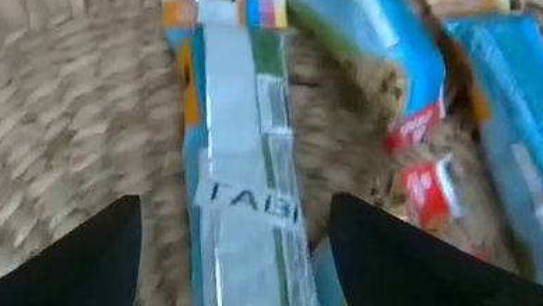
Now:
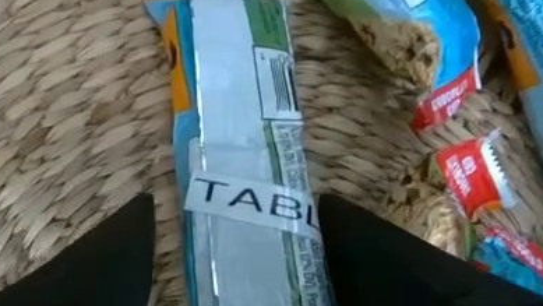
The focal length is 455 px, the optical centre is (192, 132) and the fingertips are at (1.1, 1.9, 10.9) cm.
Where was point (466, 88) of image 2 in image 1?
[431, 118]
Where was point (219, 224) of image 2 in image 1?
[222, 219]
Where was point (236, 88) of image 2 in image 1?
[240, 107]
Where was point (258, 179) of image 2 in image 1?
[255, 183]
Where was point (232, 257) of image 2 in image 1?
[231, 247]
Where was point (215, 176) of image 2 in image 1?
[219, 179]
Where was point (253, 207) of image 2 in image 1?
[250, 205]
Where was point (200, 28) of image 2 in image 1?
[211, 55]
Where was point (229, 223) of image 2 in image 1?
[230, 218]
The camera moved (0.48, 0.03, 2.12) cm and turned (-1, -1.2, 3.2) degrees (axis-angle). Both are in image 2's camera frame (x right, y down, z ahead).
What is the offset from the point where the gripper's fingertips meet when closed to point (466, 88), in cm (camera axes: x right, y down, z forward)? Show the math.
In image 1: (431, 118)
Lens distortion: small
Without the rotation = (431, 118) rotated by (1, 1.2, -3.2) degrees = (442, 96)
Parallax in x = 442 - 466 = -24 px
Pixels from centre = 442 - 192 = 250 px
Depth = (focal length * move right - pixels from centre * move ahead) / parallax = (455 * 0.48 - 250 * 2.12) / (-24) = (218.4 - 530) / (-24) = -311.6 / (-24) = 13.0 cm
Right of the camera = (x - centre x) * depth / focal length = (466 - 192) * 13.0 / 455 = 7.8 cm
Down from the camera = (y - centre y) * depth / focal length = (88 - 132) * 13.0 / 455 = -1.3 cm
Offset = (right, down, depth) - fingertips = (7.8, -1.3, 13.0) - (1.1, 1.9, 10.9) = (6.7, -3.2, 2.1) cm
Between the fingers? no
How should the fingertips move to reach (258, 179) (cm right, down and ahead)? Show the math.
In image 1: (255, 183)
Lens distortion: small
Without the rotation = (255, 183) rotated by (1, 1.2, -3.2) degrees = (267, 171)
Parallax in x = 267 - 258 = 9 px, too small to triangulate
Depth: about 10.0 cm
Right of the camera = (x - centre x) * depth / focal length = (258 - 192) * 10.0 / 455 = 1.5 cm
Down from the camera = (y - centre y) * depth / focal length = (179 - 132) * 10.0 / 455 = 1.0 cm
Offset = (right, down, depth) - fingertips = (1.5, 1.0, 10.0) - (1.1, 1.9, 10.9) = (0.4, -0.9, -0.9) cm
Between the fingers? maybe
